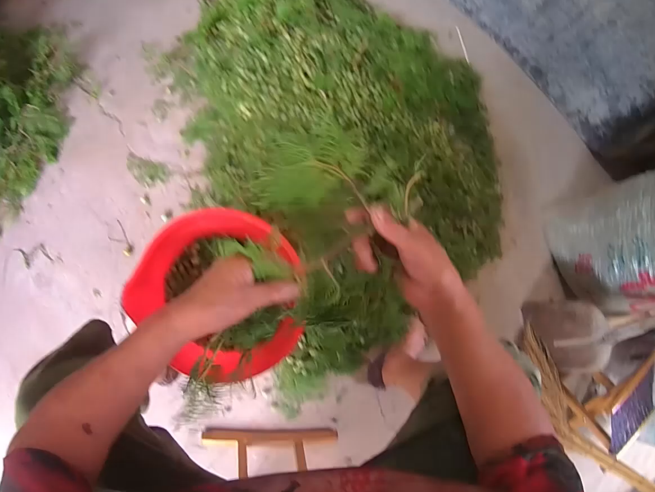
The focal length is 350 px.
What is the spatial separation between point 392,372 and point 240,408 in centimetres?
35.5

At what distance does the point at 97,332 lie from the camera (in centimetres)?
40.4

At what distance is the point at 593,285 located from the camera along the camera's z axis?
2.685ft

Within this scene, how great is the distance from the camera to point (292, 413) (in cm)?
75.4

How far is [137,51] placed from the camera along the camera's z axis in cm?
78.2

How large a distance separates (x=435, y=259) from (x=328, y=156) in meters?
0.160

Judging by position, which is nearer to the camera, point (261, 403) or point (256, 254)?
point (256, 254)

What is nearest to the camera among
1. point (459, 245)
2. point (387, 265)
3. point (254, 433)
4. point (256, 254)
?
point (256, 254)

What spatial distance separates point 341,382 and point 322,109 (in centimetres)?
67.3

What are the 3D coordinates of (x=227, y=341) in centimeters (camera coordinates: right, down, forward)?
(-10.2, 10.0, 34.0)

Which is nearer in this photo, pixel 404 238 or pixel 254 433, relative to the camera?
pixel 404 238

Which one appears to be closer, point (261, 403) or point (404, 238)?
point (404, 238)

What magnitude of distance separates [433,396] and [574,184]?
1.119 m

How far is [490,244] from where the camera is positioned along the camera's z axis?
0.939 m

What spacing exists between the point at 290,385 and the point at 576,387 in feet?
3.583

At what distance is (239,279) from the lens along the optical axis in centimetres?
32.3

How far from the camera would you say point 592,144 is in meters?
1.145

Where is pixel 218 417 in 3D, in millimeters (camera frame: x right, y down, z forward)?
(-250, 410, 722)

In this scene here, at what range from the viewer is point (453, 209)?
0.894 m

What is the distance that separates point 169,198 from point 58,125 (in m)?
0.416

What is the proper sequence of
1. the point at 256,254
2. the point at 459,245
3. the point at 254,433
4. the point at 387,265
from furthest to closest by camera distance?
the point at 459,245 → the point at 254,433 → the point at 387,265 → the point at 256,254

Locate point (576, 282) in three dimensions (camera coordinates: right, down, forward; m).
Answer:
(0.796, 0.128, 0.893)

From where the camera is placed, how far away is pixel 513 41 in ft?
3.456
